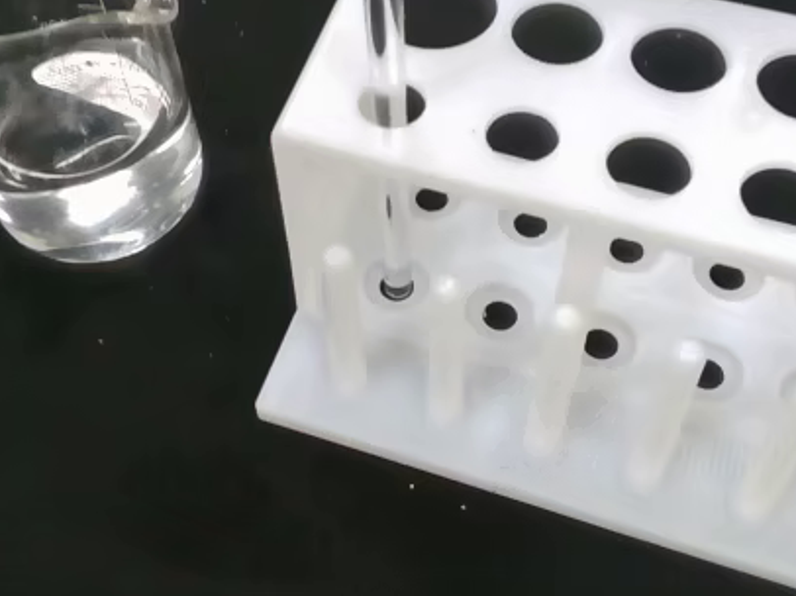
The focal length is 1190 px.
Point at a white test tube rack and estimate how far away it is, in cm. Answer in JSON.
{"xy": [661, 310], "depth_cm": 33.3}
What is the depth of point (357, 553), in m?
0.302
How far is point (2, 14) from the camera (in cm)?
33.8
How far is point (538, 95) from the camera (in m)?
0.271
